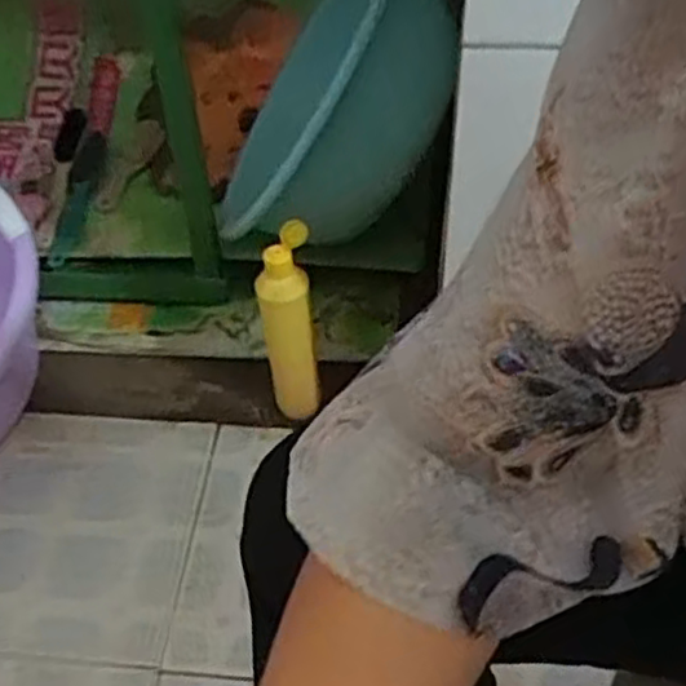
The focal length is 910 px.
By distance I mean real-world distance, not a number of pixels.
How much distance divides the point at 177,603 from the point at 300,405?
262 mm

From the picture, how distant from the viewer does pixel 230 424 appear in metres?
1.033

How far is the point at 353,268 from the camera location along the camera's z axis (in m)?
1.115

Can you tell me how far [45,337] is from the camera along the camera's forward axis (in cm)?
112.5

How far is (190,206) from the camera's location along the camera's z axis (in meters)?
1.209

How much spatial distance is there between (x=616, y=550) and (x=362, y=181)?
70.5 cm

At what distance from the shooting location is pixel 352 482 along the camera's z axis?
35.2cm

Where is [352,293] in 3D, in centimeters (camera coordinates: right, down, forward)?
(1.1, -6.0, 114.9)

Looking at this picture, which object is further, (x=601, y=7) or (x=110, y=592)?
(x=110, y=592)

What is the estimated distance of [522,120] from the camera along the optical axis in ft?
2.282

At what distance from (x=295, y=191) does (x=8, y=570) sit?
488 millimetres

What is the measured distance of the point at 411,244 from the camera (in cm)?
112.2

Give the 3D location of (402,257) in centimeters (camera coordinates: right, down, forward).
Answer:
(7.2, -10.2, 112.6)

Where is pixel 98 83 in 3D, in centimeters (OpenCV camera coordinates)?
(-38.2, -40.1, 144.8)

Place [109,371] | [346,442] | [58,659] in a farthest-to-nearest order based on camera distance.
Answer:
[109,371] > [58,659] > [346,442]

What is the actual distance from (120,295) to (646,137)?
996 mm

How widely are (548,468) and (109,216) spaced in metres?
1.016

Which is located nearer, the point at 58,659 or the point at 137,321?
the point at 58,659

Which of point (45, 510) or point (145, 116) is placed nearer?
point (45, 510)

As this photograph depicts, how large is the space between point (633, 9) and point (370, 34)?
692mm

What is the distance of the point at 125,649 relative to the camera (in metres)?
0.856

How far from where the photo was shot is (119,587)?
35.10 inches

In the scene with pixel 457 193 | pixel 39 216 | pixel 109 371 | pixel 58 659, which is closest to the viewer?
pixel 457 193
